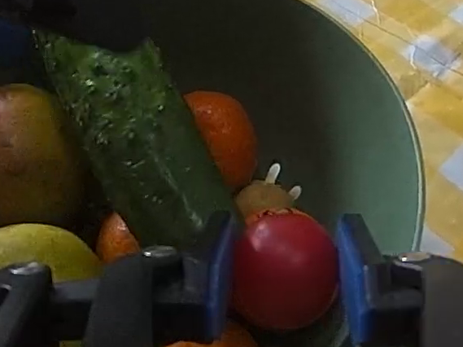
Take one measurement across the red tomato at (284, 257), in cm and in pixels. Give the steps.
Real size ≈ 4.1 cm
Edges: (284, 209), (284, 332)
Size in the image = 332 - 209 = 123 px
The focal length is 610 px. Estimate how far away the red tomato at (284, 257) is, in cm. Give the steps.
Depth = focal length × real size / size in the image = 610 × 4.1 / 123 = 20.3 cm
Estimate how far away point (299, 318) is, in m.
0.19
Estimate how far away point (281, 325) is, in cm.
18.9
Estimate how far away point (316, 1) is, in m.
0.37
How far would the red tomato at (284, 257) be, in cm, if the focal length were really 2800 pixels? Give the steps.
Depth = focal length × real size / size in the image = 2800 × 4.1 / 123 = 93.3 cm
